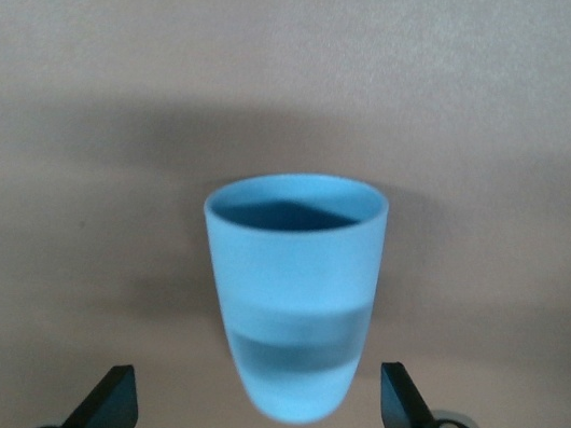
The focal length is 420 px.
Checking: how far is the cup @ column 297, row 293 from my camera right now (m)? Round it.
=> About 0.17 m
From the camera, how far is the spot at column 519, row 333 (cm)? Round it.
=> About 24 cm
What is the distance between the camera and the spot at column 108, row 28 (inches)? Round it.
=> About 8 in
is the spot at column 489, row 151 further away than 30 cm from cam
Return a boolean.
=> False
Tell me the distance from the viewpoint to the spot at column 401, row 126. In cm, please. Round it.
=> About 21 cm
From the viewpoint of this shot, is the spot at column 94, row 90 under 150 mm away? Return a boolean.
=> False
